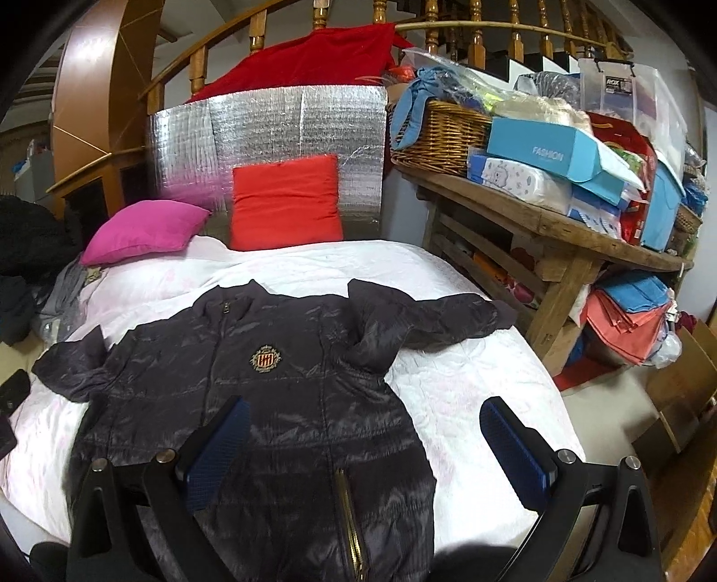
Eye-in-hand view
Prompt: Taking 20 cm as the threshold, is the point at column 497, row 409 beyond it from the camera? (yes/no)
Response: no

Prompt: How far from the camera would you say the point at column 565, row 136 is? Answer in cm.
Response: 32.7 cm

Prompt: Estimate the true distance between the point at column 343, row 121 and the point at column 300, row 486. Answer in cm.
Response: 111.8 cm

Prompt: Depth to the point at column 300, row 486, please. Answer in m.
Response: 0.252 m

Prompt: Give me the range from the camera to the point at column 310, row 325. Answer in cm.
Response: 46.9 cm

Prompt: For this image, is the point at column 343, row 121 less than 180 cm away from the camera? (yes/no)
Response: yes

